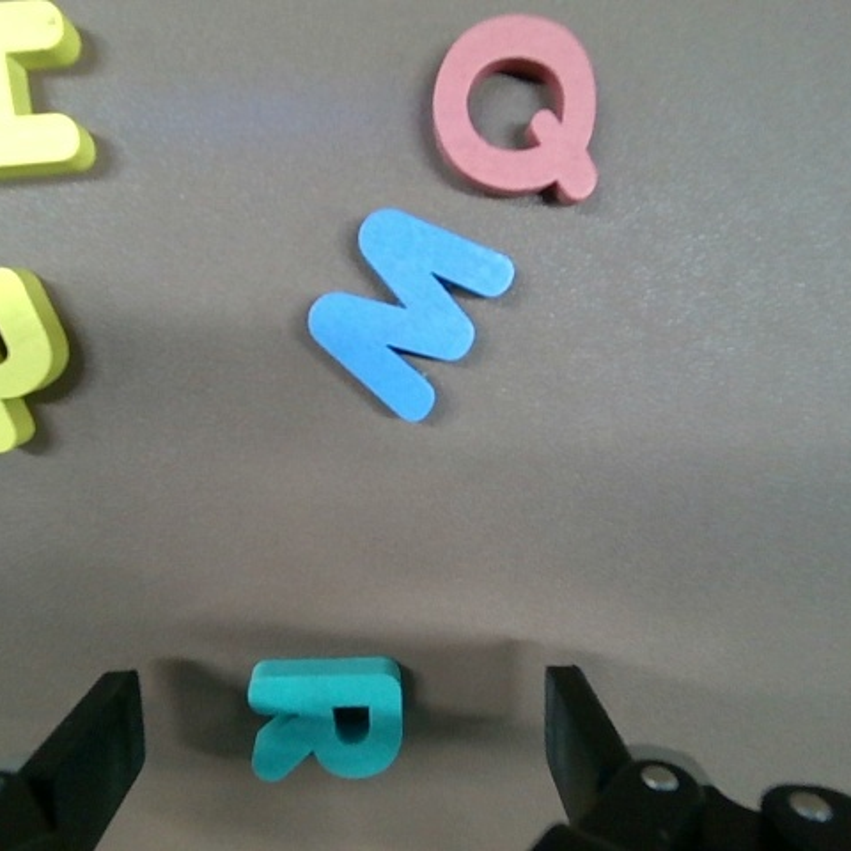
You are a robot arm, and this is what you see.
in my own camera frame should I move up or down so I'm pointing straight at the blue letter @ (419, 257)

Up

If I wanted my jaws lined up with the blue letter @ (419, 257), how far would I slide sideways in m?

Right 0.016 meters

